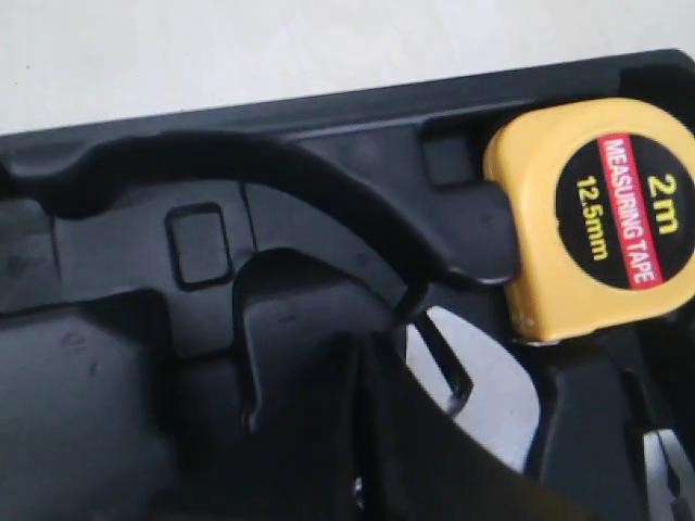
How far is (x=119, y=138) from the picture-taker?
0.112 meters

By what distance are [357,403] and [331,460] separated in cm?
2.8

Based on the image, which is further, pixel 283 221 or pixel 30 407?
pixel 283 221

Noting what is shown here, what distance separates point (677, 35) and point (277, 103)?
13.2 cm

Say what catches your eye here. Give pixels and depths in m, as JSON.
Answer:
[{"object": "yellow tape measure", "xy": [597, 217], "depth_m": 0.125}, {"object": "adjustable wrench", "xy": [489, 396], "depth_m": 0.114}]

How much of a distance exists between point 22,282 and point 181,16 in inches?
3.13

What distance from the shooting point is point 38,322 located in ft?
0.340

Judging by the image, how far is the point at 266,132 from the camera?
116mm

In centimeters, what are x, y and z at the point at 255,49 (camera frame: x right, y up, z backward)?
(-2.5, 5.2, -14.8)

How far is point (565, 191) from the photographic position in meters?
0.124

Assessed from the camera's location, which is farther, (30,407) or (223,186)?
(223,186)

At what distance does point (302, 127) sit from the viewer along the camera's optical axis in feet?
0.385

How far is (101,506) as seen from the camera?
10.2 cm

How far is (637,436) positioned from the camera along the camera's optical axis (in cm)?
13.2

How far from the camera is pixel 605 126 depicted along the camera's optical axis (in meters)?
0.127

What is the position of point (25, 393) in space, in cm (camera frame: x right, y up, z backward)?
(-6.0, -2.9, -10.2)

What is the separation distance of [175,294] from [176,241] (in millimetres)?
13
